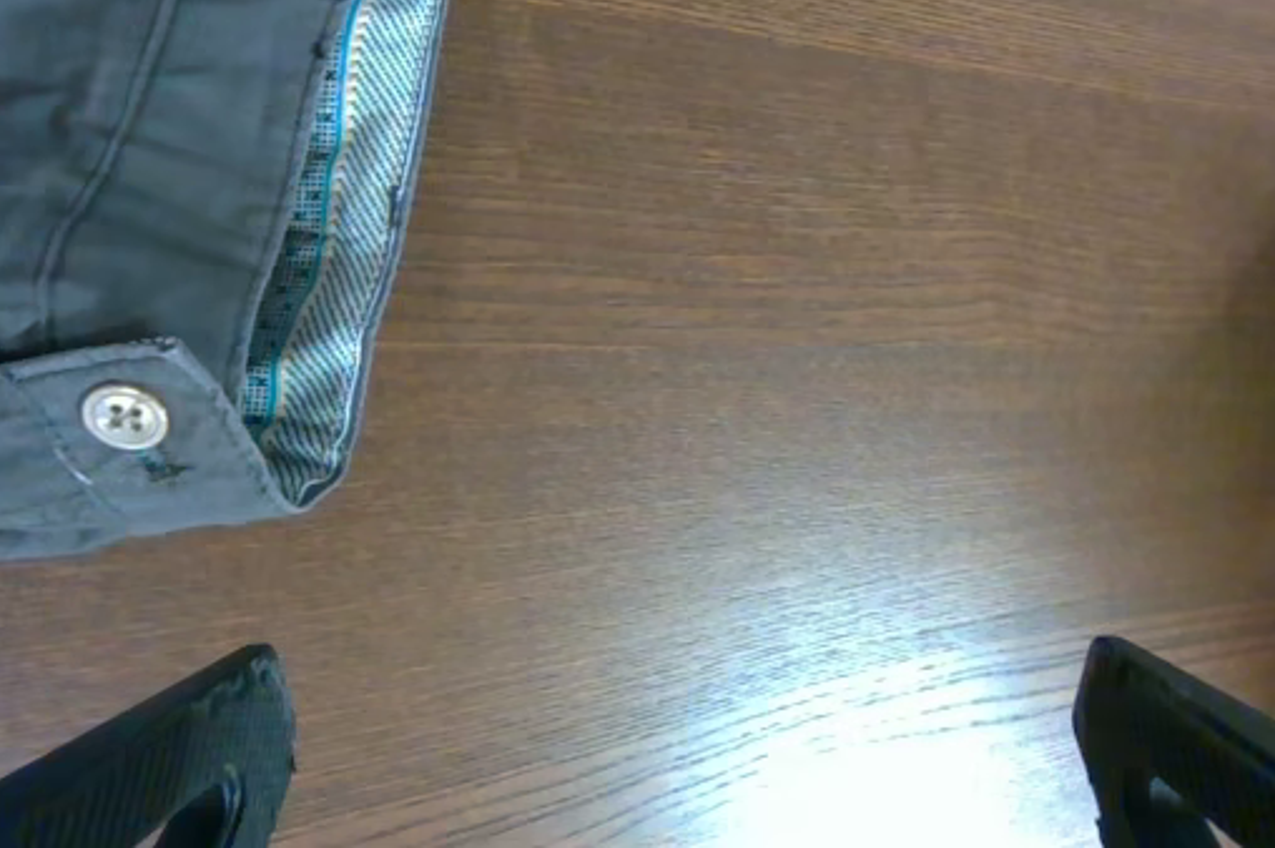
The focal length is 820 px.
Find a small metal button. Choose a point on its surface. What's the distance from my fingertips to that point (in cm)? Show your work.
Where the fingertips would meet: pixel (682, 686), depth ≈ 9.5 cm
Small metal button: pixel (121, 410), depth ≈ 16.0 cm
Forward = object depth - fingertip depth = 16.0 - 9.5 = 6.5 cm
Right of the fingertips ≈ -11.2 cm
Down from the fingertips ≈ -3.1 cm
Straight-line distance = √(forward² + right² + down²) = √(6.5² + (-11.2)² + (-3.1)²) = 13.3 cm
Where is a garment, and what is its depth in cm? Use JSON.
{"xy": [161, 96], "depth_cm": 18.3}
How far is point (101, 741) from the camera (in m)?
0.07
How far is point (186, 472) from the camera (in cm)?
16.7
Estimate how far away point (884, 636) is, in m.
0.32
